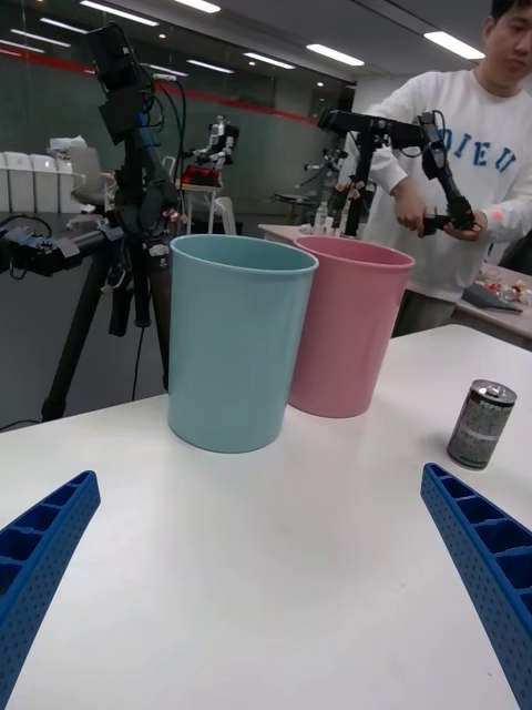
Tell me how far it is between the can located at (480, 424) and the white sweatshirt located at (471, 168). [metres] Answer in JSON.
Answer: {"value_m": 0.829}
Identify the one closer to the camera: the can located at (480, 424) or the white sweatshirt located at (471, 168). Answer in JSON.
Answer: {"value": "can"}
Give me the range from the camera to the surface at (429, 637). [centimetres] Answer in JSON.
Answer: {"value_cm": 33.1}
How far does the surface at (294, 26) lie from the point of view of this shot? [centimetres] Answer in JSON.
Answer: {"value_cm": 426.5}
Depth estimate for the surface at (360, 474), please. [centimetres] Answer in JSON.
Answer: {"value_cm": 48.5}
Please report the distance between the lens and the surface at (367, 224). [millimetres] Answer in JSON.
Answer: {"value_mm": 1279}
